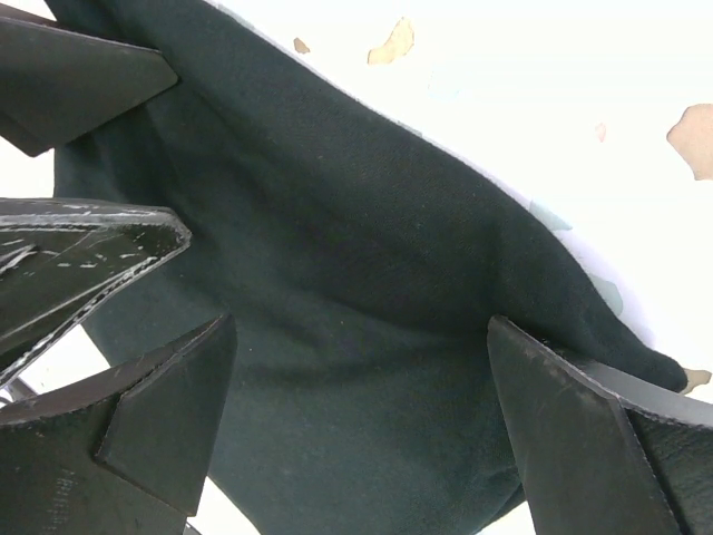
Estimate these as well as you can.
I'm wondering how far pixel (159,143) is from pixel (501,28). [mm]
143 millimeters
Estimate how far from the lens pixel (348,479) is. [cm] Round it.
20 centimeters
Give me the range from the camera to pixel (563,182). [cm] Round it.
13 centimeters
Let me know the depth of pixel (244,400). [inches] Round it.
8 inches
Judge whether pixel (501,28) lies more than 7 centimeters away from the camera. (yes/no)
yes
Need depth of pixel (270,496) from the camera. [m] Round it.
0.23 meters
